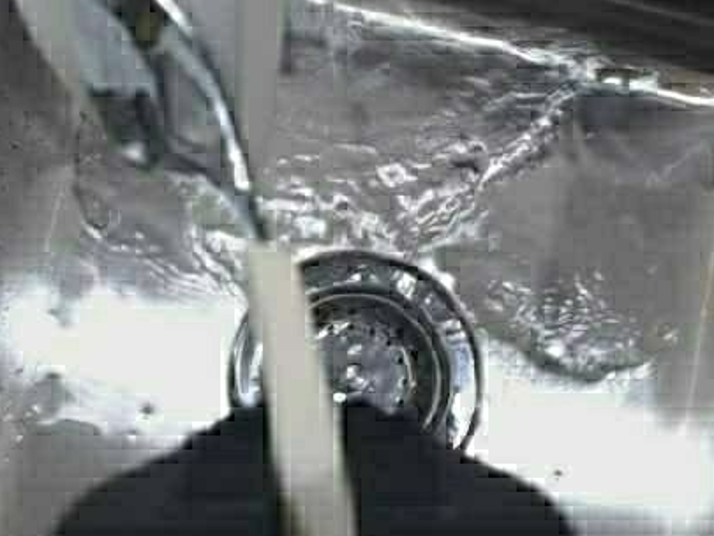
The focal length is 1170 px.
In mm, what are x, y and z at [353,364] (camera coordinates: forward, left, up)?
(478, 1, -39)

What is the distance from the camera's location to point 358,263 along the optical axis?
0.489m

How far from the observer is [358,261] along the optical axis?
48.9 cm

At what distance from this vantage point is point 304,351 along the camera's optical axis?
0.131 m

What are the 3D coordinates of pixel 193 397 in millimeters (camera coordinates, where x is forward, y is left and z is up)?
(473, 67, -53)

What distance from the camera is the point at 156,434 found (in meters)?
0.472

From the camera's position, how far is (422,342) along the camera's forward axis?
0.485m

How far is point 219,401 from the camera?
473 millimetres

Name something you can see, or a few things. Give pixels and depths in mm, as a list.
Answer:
- drain (378, 351): 480 mm

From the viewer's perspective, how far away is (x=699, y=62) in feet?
1.708

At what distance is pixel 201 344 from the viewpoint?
0.476 meters
